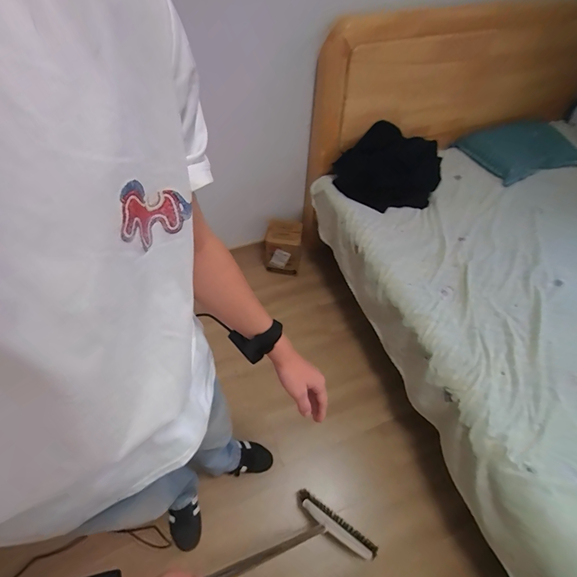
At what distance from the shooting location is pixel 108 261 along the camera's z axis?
0.725ft

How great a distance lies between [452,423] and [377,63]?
1.18 metres

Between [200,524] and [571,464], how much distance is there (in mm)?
1109

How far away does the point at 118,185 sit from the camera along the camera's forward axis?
0.684 ft

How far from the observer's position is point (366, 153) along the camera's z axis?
1.37 meters

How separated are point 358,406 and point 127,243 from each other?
4.611ft

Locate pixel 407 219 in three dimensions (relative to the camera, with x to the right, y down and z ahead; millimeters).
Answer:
(493, -285, 1329)

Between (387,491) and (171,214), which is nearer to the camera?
(171,214)

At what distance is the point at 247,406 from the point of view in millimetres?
1394

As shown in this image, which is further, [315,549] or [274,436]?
[274,436]

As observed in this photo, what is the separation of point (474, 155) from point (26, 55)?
1876 mm

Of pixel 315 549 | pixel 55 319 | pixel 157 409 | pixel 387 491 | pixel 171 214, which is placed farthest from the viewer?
pixel 387 491

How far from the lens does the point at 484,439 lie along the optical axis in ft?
2.80

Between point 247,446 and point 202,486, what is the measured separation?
0.21m

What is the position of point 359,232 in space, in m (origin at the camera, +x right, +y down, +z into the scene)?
(0.282, -0.220, 1.272)

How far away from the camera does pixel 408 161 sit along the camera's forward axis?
4.424 feet

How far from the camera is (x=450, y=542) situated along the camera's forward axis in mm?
1110

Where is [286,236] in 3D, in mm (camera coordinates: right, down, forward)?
(-9, -263, 1624)

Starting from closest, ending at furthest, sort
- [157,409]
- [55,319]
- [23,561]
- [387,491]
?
1. [55,319]
2. [157,409]
3. [23,561]
4. [387,491]

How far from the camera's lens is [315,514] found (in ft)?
3.39

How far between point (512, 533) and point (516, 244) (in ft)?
3.24

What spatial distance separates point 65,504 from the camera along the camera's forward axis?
0.34 metres

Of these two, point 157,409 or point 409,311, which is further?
point 409,311
